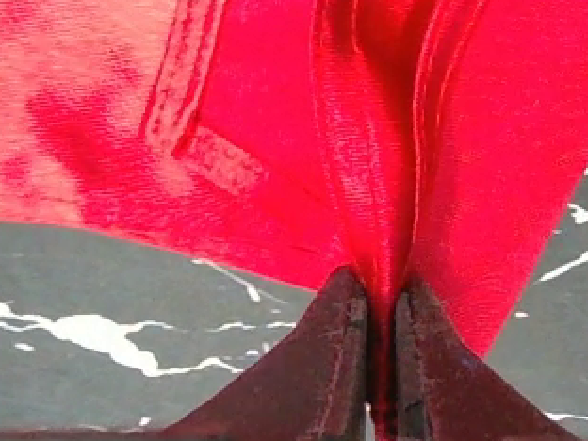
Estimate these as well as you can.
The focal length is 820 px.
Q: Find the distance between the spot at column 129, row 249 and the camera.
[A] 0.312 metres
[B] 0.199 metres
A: [B] 0.199 metres
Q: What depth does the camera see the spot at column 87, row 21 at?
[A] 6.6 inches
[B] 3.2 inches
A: [A] 6.6 inches
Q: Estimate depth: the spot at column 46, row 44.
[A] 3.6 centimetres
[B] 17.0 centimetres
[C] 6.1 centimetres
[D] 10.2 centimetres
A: [B] 17.0 centimetres
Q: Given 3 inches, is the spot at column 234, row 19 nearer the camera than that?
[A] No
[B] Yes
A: [A] No
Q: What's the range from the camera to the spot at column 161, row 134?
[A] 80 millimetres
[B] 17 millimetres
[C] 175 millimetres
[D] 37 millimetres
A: [C] 175 millimetres
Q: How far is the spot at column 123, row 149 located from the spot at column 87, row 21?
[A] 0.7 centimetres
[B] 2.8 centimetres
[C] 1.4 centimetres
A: [B] 2.8 centimetres
